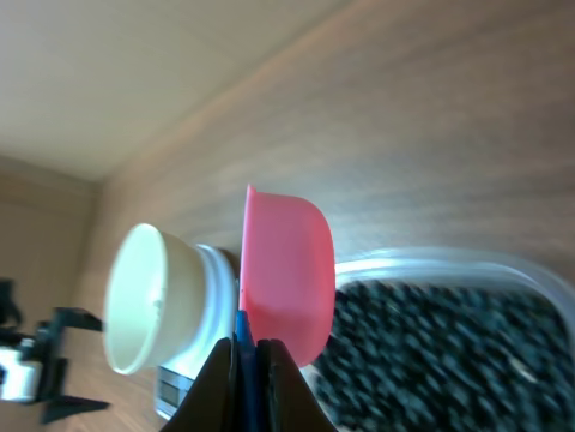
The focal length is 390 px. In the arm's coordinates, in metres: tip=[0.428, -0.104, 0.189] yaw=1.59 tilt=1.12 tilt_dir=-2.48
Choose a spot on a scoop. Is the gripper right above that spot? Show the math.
Scoop: pixel (286, 276)
Going straight down, the gripper lands at: (507, 364)
Gap right in the picture ≈ -0.013 m
Gap up in the picture ≈ 0.026 m
Picture right, in the arm's axes = (cos(yaw), sin(yaw)) = (cos(1.59), sin(1.59)) = (-0.019, 1.000)
Picture up, in the arm's axes = (-sin(yaw), cos(yaw)) = (-1.000, -0.019)
Move = gap right × picture right + gap up × picture up = -0.013 × (-0.019, 1.000) + 0.026 × (-1.000, -0.019) = (-0.026, -0.013) m
New position = tip + move = (0.428, -0.104) + (-0.026, -0.013) = (0.402, -0.117) m
Length of the move = √((-0.026)² + (-0.013)²) = 0.029 m
Lined up (within 0.02 m)? 0.029 ≥ 0.02, so no
